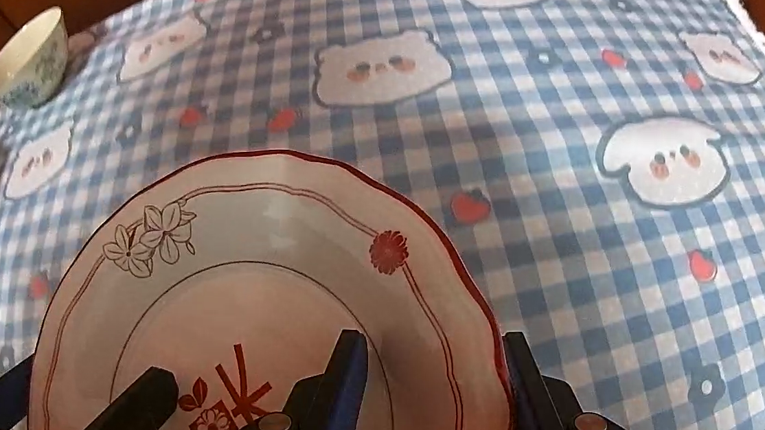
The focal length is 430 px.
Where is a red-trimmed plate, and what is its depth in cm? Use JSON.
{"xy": [229, 275], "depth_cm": 14.1}
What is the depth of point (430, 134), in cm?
26.6
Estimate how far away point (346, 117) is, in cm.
27.2
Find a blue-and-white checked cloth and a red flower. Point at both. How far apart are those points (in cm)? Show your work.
Blue-and-white checked cloth: at (645, 195), depth ≈ 25.0 cm
Red flower: at (389, 253), depth ≈ 12.0 cm
Difference in the image plane ≈ 15.5 cm
Depth difference = 25.0 - 12.0 = 13.0 cm
Total distance = √(difference in the image plane² + depth difference²) = √(15.5² + 13.0²) = 20.2 cm
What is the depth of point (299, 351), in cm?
13.1
